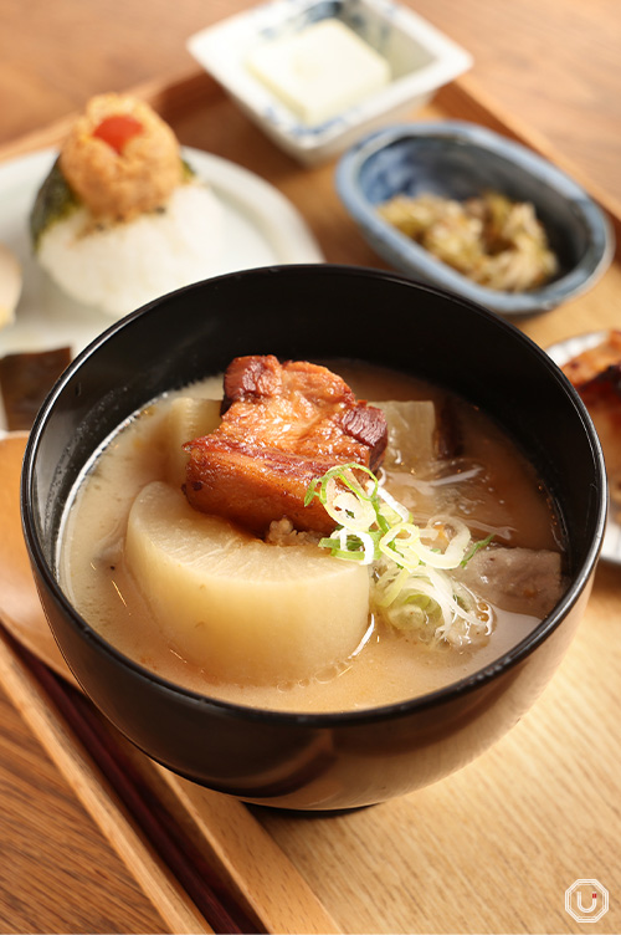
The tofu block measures 2.0 inches across.
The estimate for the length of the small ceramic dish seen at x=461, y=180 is 3.8 inches.
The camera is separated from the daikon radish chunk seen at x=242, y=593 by 11.6 inches.
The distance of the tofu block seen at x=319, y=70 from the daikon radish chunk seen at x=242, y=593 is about 11.2 inches.
